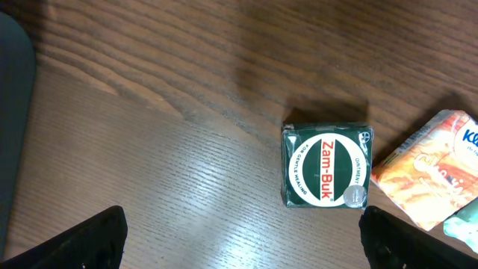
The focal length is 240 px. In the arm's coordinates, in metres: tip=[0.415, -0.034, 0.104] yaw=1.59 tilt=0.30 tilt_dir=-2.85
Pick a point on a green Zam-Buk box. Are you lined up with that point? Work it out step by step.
Green Zam-Buk box: pixel (327, 166)
Spot straight below the gripper: (251, 153)
Offset right in the image ≈ 0.056 m
Offset up in the image ≈ -0.002 m
Image right, in the arm's axes = (cos(yaw), sin(yaw)) = (cos(1.59), sin(1.59)) = (-0.019, 1.000)
Image up, in the arm's axes = (-sin(yaw), cos(yaw)) = (-1.000, -0.019)
Move = offset right × image right + offset up × image up = 0.056 × (-0.019, 1.000) + (-0.002) × (-1.000, -0.019) = (0.001, 0.056) m
Goal = tip + move = (0.415, -0.034) + (0.001, 0.056) = (0.416, 0.022) m
Distance to move = √(0.001² + 0.056²) = 0.056 m
Lined up (within 0.02 m)? 0.056 ≥ 0.02, so no
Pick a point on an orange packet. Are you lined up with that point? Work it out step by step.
Orange packet: pixel (422, 183)
Spot straight below the gripper: (251, 153)
Offset right in the image ≈ 0.121 m
Offset up in the image ≈ -0.011 m
Image right, in the arm's axes = (cos(yaw), sin(yaw)) = (cos(1.59), sin(1.59)) = (-0.019, 1.000)
Image up, in the arm's axes = (-sin(yaw), cos(yaw)) = (-1.000, -0.019)
Move = offset right × image right + offset up × image up = 0.121 × (-0.019, 1.000) + (-0.011) × (-1.000, -0.019) = (0.009, 0.121) m
Goal = tip + move = (0.415, -0.034) + (0.009, 0.121) = (0.424, 0.087) m
Distance to move = √(0.009² + 0.121²) = 0.121 m
Lined up (within 0.02 m)? 0.121 ≥ 0.02, so no
